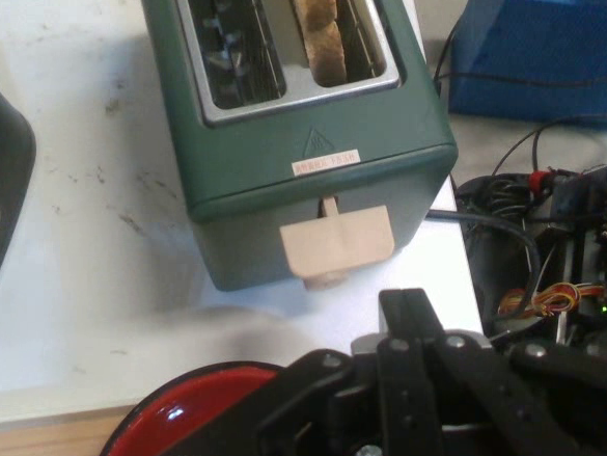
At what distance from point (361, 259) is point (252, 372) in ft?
0.340

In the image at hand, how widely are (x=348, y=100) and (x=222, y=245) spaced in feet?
0.309

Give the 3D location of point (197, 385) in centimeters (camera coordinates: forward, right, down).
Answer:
(33.9, -5.7, 8.5)

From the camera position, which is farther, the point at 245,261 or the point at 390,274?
the point at 390,274

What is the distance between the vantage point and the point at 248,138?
28.0 centimetres

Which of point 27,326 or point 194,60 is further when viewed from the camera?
point 27,326

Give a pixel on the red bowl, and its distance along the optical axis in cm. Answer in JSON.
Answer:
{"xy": [199, 399], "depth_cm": 34.4}

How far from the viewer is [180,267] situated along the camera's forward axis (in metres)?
0.425

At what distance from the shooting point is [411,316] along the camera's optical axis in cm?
15.9

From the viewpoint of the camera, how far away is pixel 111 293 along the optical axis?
41.8 centimetres

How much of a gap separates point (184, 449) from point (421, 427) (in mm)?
40

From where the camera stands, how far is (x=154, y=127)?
460 mm

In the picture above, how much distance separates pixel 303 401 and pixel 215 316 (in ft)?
0.978

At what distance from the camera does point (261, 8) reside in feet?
1.030

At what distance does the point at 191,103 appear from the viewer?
28.6cm

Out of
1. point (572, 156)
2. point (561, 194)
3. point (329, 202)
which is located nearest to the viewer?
point (329, 202)

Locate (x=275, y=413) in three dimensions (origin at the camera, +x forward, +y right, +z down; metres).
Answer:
(0.118, -0.005, 0.035)

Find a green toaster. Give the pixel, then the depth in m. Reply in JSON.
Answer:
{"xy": [303, 140], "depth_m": 0.281}

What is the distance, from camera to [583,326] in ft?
2.313
